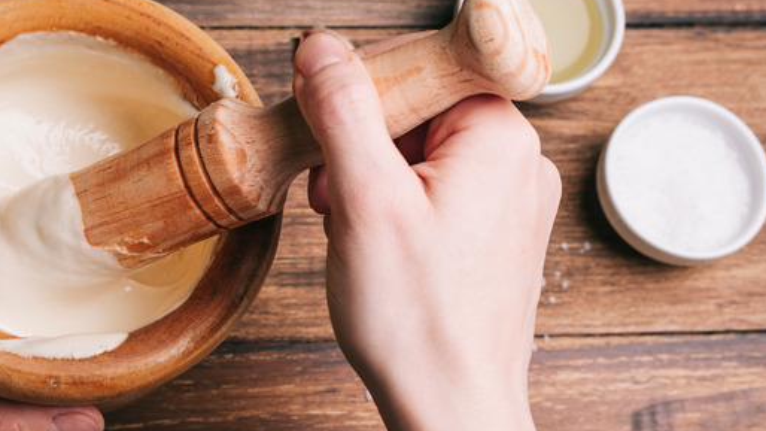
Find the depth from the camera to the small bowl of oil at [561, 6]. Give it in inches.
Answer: Approx. 18 in
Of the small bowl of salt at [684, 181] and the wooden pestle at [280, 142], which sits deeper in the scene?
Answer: The small bowl of salt
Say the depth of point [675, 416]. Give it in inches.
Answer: Approx. 18 in
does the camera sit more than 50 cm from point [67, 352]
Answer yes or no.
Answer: No
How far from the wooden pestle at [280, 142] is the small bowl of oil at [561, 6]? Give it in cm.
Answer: Approx. 19 cm
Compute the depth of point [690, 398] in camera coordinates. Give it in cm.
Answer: Approx. 45 cm
